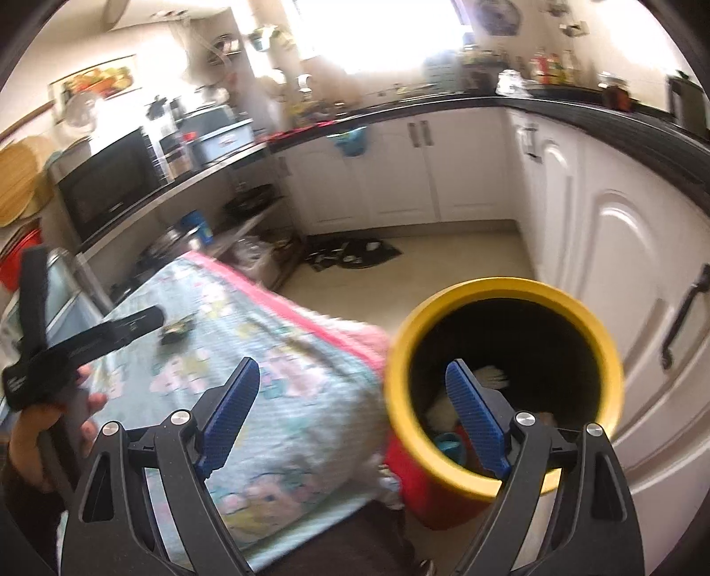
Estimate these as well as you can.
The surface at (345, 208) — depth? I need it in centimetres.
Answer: 153.1 cm
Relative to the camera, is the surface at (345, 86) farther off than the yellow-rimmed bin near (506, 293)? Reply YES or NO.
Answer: YES
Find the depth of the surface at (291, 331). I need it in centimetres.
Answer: 30.6 cm
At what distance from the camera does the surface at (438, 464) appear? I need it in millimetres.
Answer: 185 mm
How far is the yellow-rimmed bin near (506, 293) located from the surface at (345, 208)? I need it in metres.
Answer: 1.328 m
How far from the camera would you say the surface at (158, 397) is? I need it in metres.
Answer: 0.278 m
